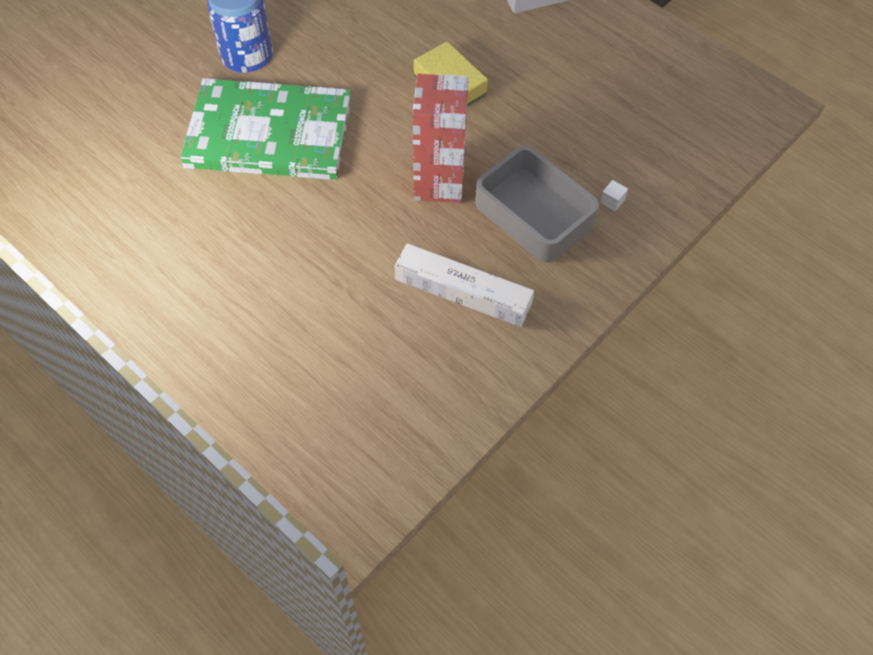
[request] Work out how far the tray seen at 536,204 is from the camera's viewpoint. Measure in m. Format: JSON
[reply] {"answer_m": 1.50}
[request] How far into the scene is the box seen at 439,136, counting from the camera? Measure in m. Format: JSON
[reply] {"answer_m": 1.37}
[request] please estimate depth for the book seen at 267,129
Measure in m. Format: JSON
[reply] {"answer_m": 1.54}
